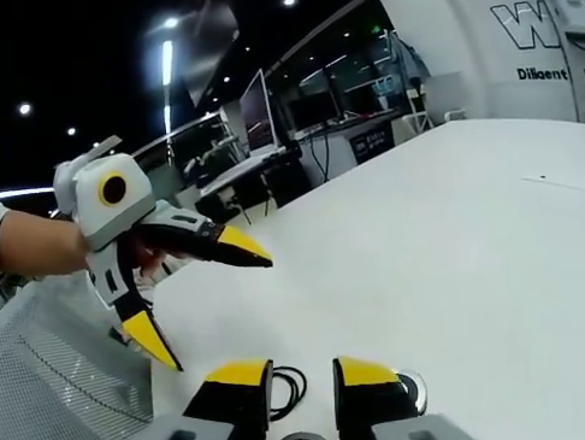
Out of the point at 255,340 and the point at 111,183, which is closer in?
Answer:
The point at 111,183.
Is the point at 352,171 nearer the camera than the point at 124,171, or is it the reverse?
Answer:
The point at 124,171.
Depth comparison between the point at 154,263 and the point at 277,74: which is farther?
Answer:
The point at 277,74.
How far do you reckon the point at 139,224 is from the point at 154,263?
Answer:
5.2 cm.
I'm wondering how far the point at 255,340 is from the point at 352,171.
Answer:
53.0 cm.
